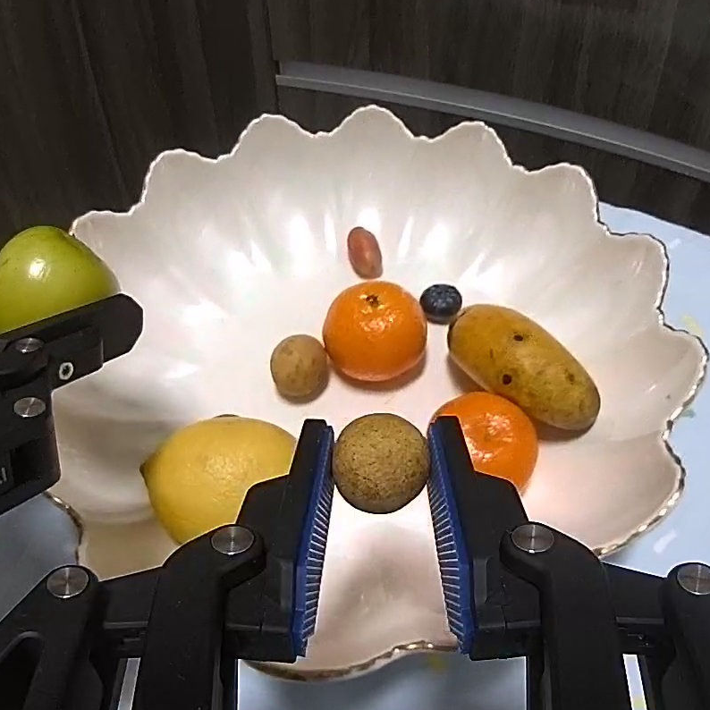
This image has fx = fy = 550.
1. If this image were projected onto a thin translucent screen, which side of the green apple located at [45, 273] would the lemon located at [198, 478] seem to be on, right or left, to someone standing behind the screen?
left
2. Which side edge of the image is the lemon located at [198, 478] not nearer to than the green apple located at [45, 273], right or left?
left
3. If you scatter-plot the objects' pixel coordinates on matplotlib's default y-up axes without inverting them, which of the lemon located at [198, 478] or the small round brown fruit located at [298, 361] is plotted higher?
the lemon
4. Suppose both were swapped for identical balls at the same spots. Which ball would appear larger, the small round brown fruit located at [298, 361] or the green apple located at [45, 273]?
the green apple
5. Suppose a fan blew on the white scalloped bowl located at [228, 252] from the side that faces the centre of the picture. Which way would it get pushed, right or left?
left
